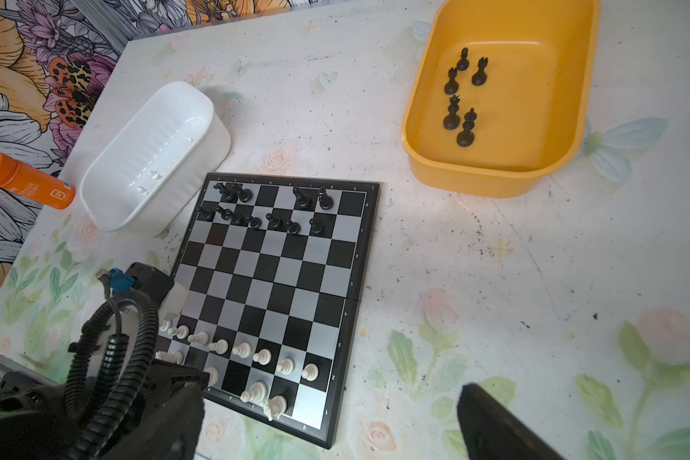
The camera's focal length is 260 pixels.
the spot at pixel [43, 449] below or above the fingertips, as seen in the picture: Below.
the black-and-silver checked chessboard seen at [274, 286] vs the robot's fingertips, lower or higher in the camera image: Higher.
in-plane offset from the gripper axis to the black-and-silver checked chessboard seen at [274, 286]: 69 millimetres to the left, then 103 millimetres down.
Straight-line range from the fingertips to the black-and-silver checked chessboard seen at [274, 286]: 249 millimetres.
